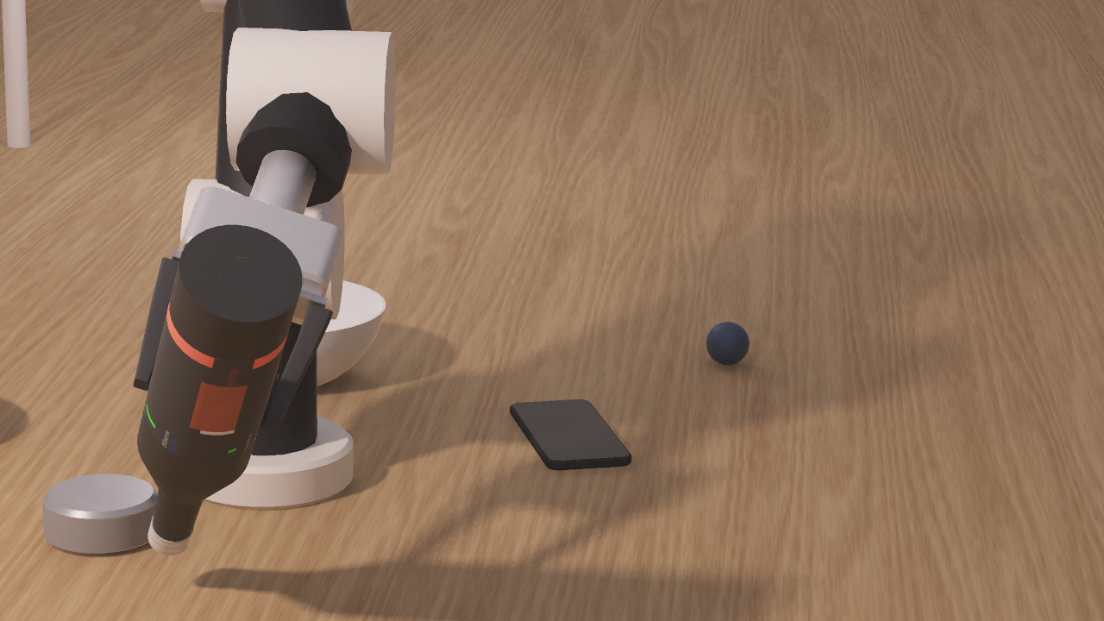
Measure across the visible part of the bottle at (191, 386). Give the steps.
Actual size ≈ 7.4 cm
Edges: (152, 376), (266, 405)
Size in pixels = √((266 - 152)² + (405 - 376)²) = 118 px
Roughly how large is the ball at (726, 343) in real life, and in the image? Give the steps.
Actual size ≈ 3.9 cm
Edges: (706, 343), (749, 343)
Size in pixels = 749 - 706 = 43 px
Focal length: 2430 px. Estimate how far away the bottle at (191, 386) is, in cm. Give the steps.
Distance from the camera = focal length × actual size / size in pixels = 2430 × 7.4 / 118 = 152.4 cm
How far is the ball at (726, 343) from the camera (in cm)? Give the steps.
Distance from the camera = focal length × actual size / size in pixels = 2430 × 3.9 / 43 = 220.4 cm
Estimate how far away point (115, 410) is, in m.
2.082
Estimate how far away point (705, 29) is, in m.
3.885
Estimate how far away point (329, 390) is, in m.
2.147
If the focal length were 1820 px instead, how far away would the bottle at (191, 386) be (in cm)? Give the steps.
Distance from the camera = focal length × actual size / size in pixels = 1820 × 7.4 / 118 = 114.1 cm
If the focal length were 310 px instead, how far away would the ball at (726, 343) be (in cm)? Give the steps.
Distance from the camera = focal length × actual size / size in pixels = 310 × 3.9 / 43 = 28.1 cm
